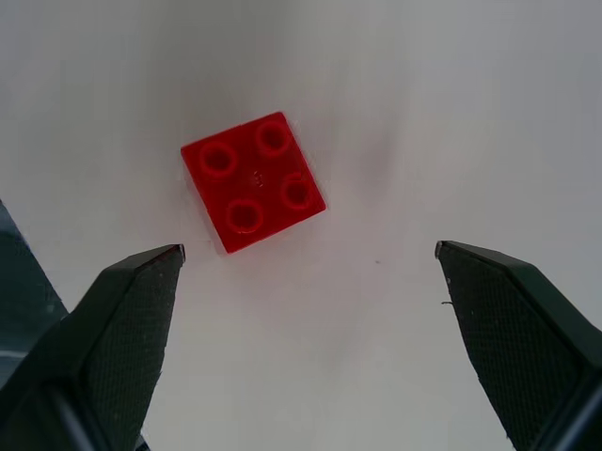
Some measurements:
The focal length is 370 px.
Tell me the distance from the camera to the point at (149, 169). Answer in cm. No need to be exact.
The distance between the lens and the point at (149, 169) is 13 cm.
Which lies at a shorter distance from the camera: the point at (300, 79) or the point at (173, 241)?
The point at (300, 79) and the point at (173, 241) differ in depth, and the closer of them is the point at (173, 241).
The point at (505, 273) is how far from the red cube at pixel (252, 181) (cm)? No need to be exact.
The red cube at pixel (252, 181) and the point at (505, 273) sit about 7 cm from each other.
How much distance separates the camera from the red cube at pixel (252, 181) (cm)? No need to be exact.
The distance between the lens and the red cube at pixel (252, 181) is 11 cm.
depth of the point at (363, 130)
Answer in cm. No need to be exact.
The point at (363, 130) appears at a camera distance of 16 cm.
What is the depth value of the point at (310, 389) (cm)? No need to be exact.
Measured from the camera, the point at (310, 389) is 14 cm away.
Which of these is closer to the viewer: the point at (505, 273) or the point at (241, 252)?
Of the point at (505, 273) and the point at (241, 252), the camera is closer to the point at (505, 273).
